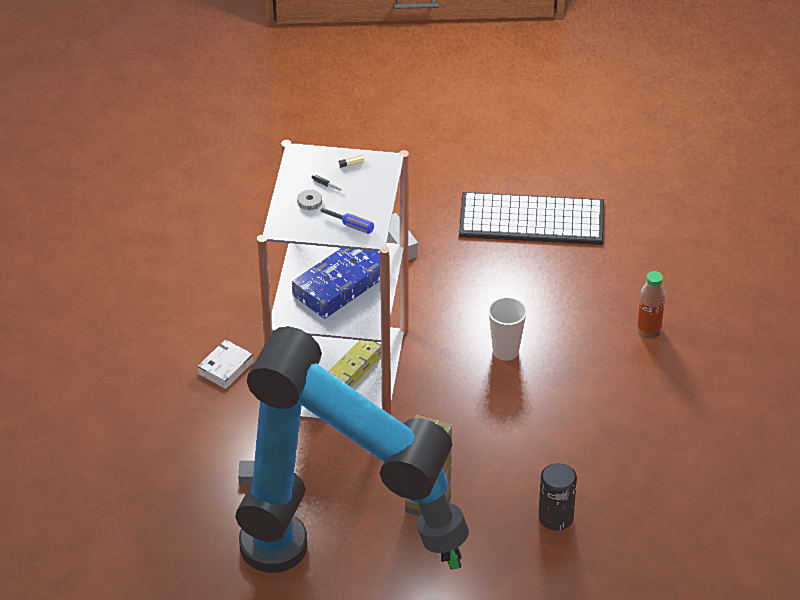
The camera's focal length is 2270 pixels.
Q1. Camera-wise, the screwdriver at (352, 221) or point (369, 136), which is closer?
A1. the screwdriver at (352, 221)

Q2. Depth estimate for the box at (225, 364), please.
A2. 4.47 m

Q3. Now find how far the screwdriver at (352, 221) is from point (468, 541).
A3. 0.64 m

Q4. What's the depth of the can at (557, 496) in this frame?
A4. 4.13 m

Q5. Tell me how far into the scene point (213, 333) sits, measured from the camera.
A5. 4.56 m

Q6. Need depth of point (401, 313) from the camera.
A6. 4.52 m

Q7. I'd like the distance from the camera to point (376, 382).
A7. 4.46 m

